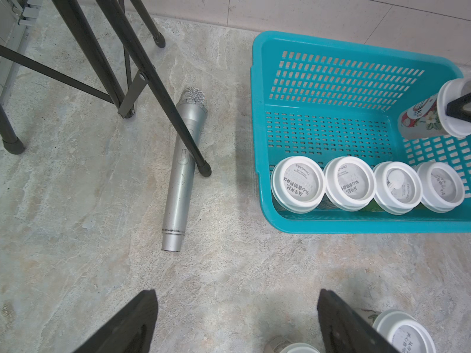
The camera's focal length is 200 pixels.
- Move the jaws to point at the tripod leg located at (190, 143): how far each way?
- 2.5 inches to the left, 0.6 inches up
- Operator question: is the silver microphone located at (182, 165) to the gripper's left in this view? Reply YES or NO.
- YES
- Along the gripper's pointing direction, how far is the fingertip plane from the tripod leg located at (190, 143)?
- 7.3 inches
- Determine the axial distance between the fingertips and the silver microphone located at (182, 165).
- 7.8 inches
